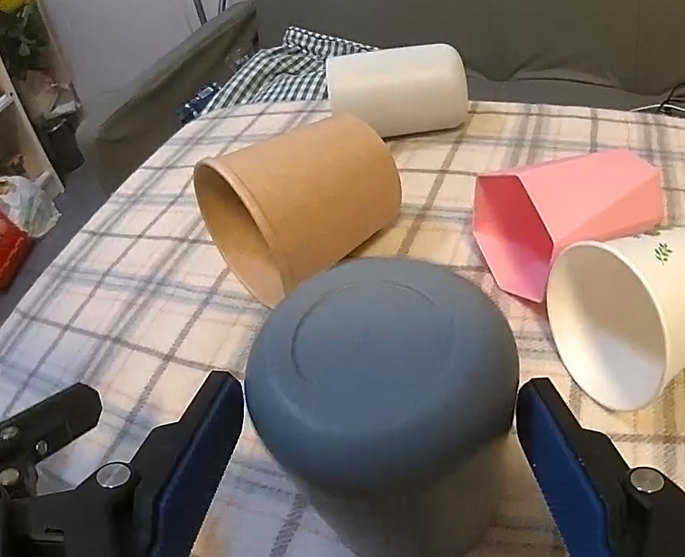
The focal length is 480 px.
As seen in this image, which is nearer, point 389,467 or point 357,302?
point 389,467

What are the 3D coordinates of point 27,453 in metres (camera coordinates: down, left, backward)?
(0.058, 0.104, -0.124)

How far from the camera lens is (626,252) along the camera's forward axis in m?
0.151

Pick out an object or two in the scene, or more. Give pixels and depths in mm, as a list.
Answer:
- plaid-covered table (110, 292): 306 mm
- pink hexagonal cup (568, 214): 192 mm
- brown paper cup (297, 207): 221 mm
- white leaf-printed cup (646, 311): 145 mm
- grey-blue cup (382, 402): 97 mm

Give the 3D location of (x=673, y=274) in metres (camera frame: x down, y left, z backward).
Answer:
(0.000, -0.121, -0.146)

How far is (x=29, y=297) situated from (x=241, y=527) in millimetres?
269

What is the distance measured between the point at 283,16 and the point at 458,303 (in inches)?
42.59

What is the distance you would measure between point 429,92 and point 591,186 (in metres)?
0.164

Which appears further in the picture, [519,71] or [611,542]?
[519,71]

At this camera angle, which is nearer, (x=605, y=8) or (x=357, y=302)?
(x=357, y=302)

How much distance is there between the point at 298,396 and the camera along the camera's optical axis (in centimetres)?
10.3

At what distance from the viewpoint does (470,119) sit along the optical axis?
1.220 feet

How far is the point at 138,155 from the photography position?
860 millimetres

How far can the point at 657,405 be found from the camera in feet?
0.568

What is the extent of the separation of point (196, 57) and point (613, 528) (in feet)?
3.571

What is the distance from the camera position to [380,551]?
13.6cm

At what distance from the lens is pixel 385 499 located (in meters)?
0.098

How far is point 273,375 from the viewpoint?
0.357ft
